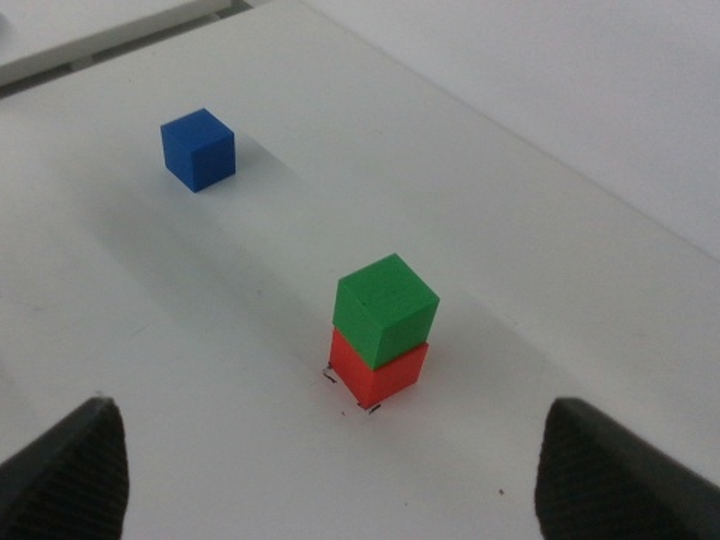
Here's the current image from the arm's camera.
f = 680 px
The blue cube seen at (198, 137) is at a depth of 620mm.
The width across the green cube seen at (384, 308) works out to 64mm.
